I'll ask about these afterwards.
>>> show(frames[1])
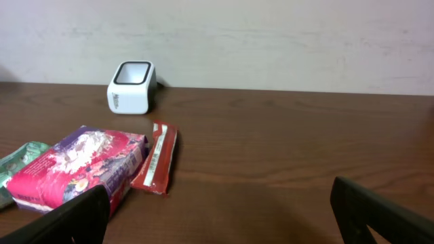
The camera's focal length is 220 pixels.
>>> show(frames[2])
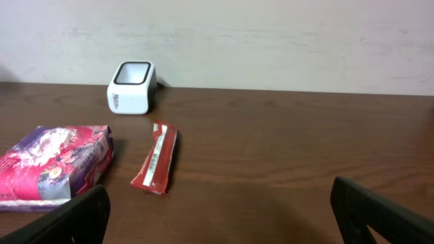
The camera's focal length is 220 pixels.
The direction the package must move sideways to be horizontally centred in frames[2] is right.
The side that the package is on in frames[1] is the left.
